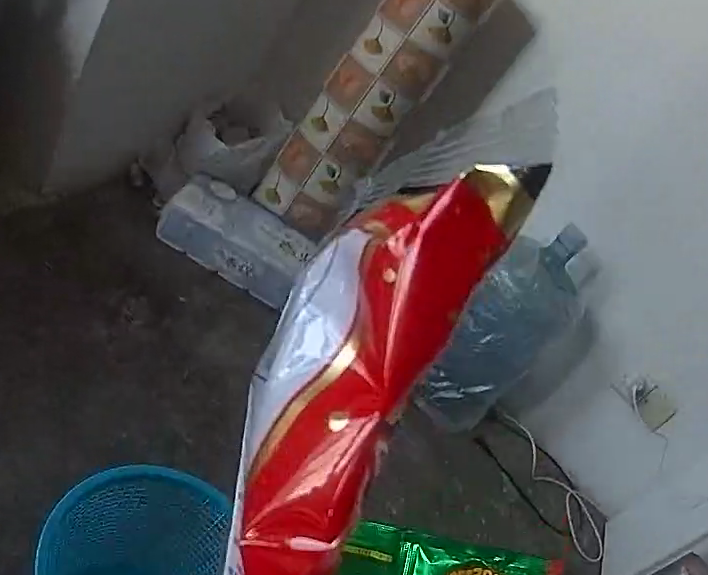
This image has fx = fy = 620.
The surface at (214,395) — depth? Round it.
About 101 centimeters.
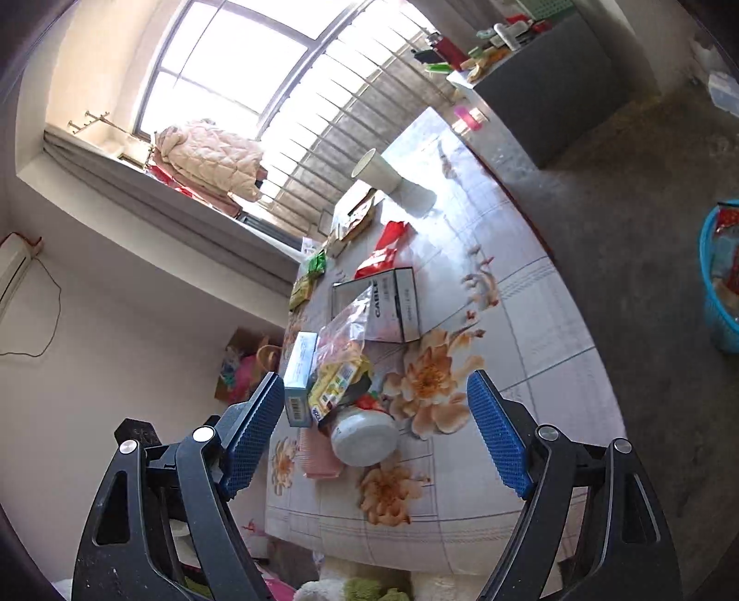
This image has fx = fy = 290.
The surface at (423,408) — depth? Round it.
About 27 centimeters.
